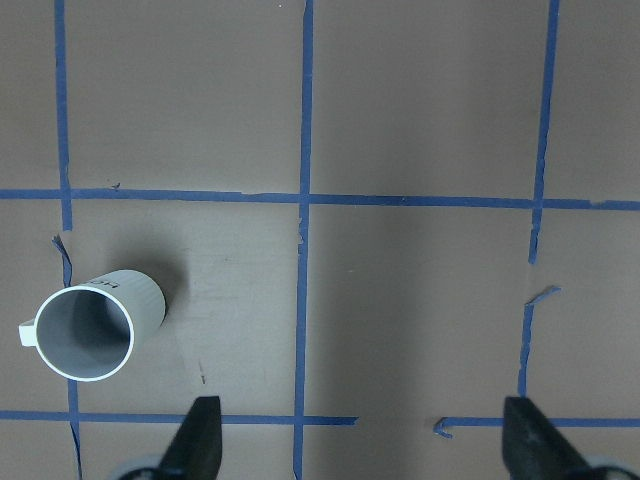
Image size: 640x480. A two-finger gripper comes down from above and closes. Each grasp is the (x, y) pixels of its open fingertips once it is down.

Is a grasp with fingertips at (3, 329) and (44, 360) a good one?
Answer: No

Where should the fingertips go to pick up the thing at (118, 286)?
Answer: [[69, 283], [128, 365]]

